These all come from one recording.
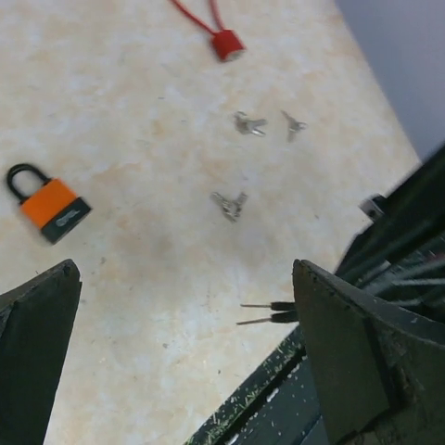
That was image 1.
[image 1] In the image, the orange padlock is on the left.
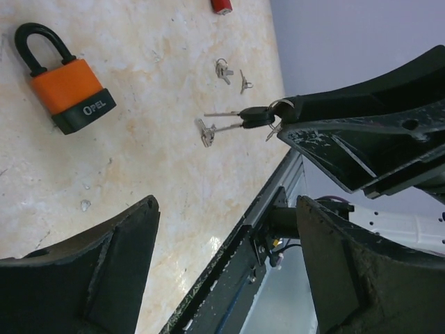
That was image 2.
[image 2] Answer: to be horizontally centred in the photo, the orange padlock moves right.
